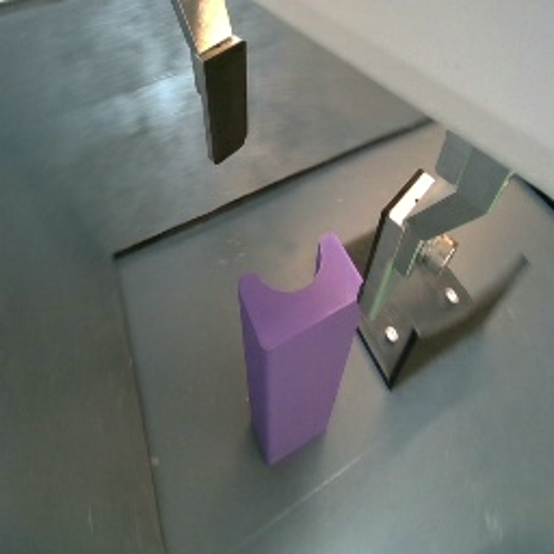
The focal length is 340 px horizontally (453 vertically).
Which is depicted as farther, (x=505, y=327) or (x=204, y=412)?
(x=505, y=327)

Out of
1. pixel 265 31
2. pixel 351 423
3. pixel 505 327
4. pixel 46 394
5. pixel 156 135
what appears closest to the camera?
pixel 46 394

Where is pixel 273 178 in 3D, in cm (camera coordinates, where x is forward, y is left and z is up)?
(41.6, -0.4, 9.3)

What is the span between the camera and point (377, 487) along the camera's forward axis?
26.9 centimetres

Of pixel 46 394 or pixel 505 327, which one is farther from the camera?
pixel 505 327

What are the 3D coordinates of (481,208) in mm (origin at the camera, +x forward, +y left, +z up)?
(88, -56, 14)

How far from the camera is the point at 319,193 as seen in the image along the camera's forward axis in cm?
42.3

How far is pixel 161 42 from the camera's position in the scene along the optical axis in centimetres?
36.8

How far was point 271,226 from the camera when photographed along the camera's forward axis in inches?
15.72

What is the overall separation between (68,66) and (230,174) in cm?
18.3

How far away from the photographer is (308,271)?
368 mm

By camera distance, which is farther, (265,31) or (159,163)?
(265,31)

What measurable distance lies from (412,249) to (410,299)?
25.6 centimetres

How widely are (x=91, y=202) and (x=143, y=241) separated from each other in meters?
0.060

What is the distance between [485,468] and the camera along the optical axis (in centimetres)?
27.5

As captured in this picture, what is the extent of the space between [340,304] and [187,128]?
28.4 centimetres

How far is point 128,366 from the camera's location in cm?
30.6

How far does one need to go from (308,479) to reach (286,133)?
295mm

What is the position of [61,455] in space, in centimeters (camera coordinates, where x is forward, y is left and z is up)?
(22.4, 14.0, -8.8)

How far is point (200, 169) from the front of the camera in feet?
1.276

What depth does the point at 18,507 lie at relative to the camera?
0.194 meters

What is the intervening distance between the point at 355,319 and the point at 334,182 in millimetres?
274

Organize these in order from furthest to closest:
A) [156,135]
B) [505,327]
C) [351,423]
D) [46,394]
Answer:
[156,135] → [505,327] → [351,423] → [46,394]
